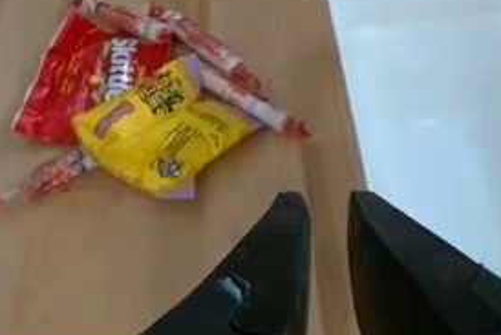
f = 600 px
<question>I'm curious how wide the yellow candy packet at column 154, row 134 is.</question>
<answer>I'd put it at 0.059 m.</answer>
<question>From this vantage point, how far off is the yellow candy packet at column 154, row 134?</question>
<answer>0.281 m or so.</answer>
